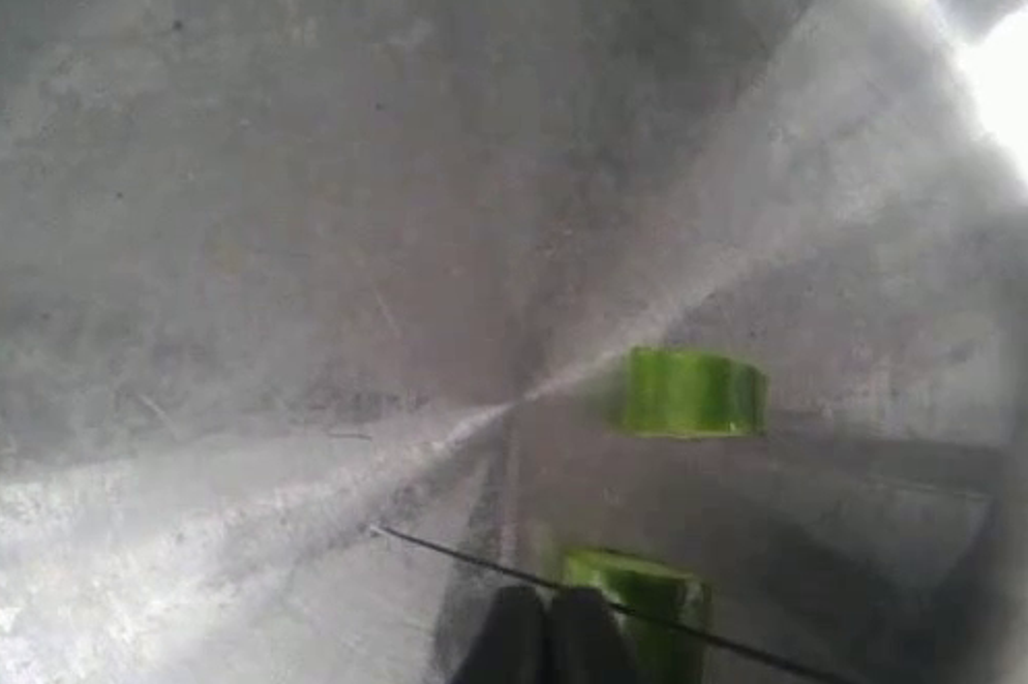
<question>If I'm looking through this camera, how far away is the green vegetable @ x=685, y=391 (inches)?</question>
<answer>The camera is 7.0 inches from the green vegetable @ x=685, y=391.</answer>
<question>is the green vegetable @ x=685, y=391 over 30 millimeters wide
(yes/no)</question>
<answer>No</answer>
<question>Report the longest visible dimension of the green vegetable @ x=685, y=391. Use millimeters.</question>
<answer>25 millimeters.</answer>
